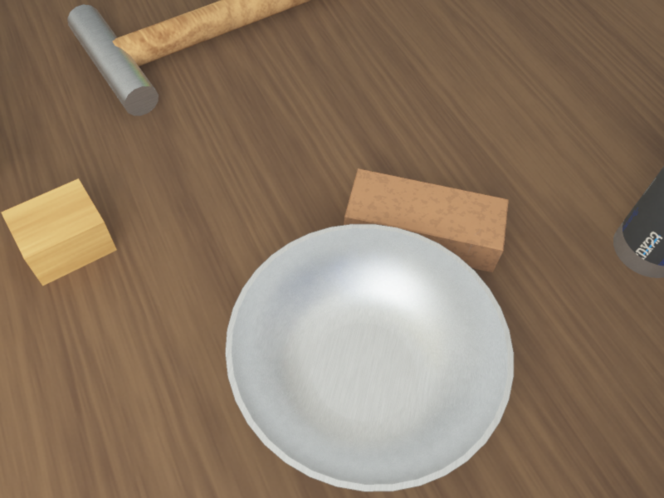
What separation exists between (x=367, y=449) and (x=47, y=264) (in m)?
0.222

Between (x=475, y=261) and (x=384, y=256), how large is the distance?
6.4 cm

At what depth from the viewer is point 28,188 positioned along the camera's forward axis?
0.439 m

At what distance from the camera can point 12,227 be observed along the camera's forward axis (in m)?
0.384

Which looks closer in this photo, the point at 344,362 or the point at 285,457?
the point at 285,457

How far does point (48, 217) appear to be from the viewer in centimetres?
38.9

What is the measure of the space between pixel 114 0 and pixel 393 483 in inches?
18.50

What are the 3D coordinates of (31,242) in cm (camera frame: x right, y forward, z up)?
(-18.0, 37.8, 0.4)

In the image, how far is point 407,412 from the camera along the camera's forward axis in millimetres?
359

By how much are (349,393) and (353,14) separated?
348 millimetres

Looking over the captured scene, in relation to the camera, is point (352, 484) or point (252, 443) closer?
point (352, 484)

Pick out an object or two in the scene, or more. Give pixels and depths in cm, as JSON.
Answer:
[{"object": "bowl", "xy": [369, 358], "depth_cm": 37.7}, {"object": "block", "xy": [59, 231], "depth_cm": 38.3}]

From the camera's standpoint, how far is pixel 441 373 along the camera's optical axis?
37.0cm

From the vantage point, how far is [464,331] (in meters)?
0.372

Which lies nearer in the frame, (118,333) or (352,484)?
(352,484)

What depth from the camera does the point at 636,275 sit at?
42.1cm

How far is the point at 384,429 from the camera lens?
353 millimetres

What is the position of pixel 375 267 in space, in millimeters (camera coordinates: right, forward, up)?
(27, 393, -12)
